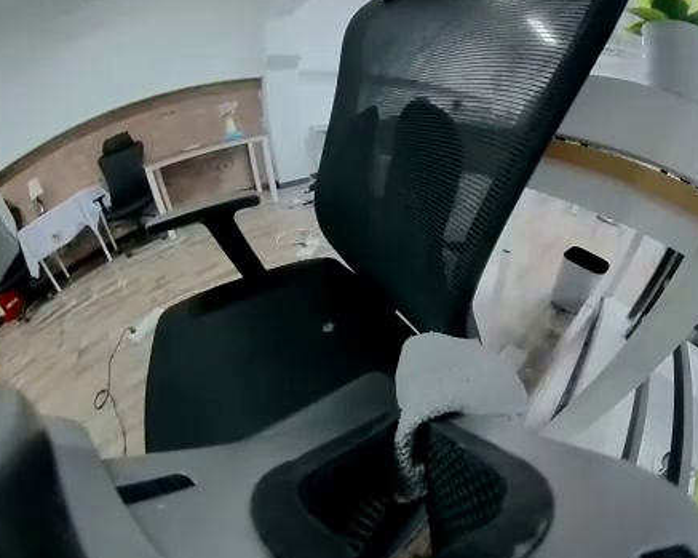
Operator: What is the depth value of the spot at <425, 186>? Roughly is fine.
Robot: 244mm
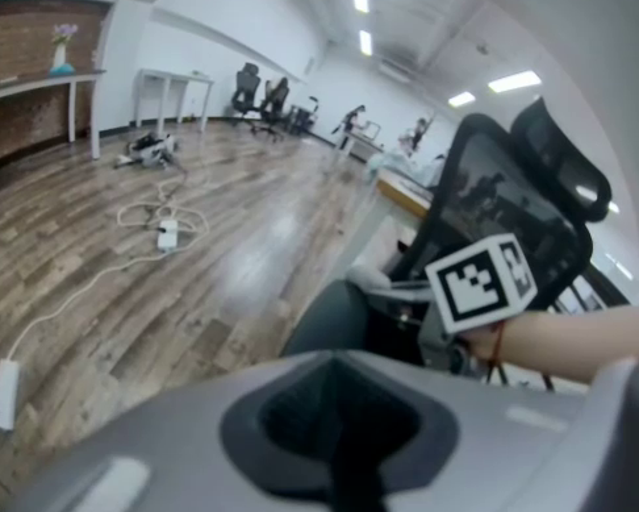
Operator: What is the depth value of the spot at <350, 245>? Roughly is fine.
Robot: 563mm
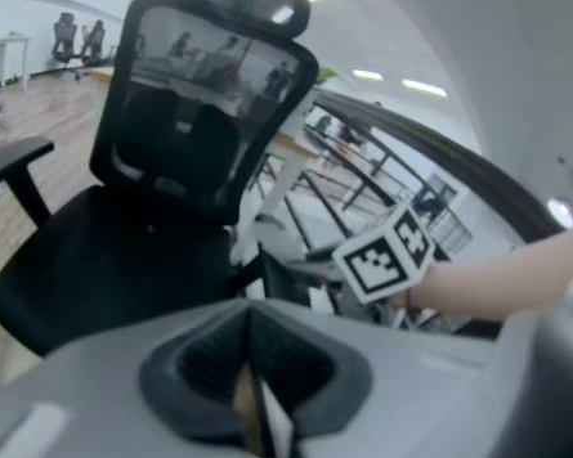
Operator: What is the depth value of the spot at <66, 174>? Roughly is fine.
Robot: 703mm
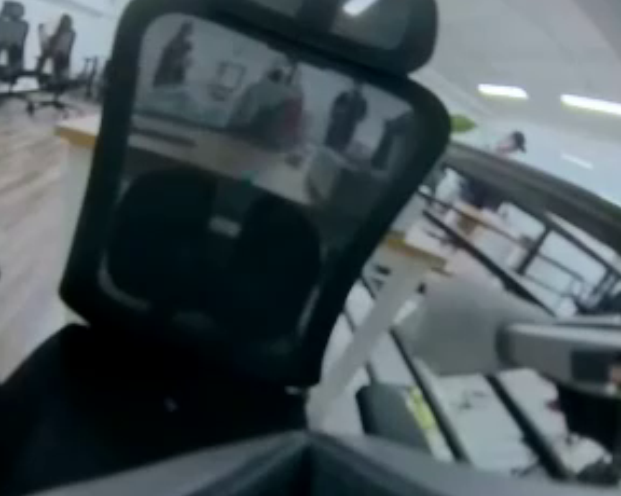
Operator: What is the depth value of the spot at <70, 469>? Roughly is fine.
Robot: 289mm
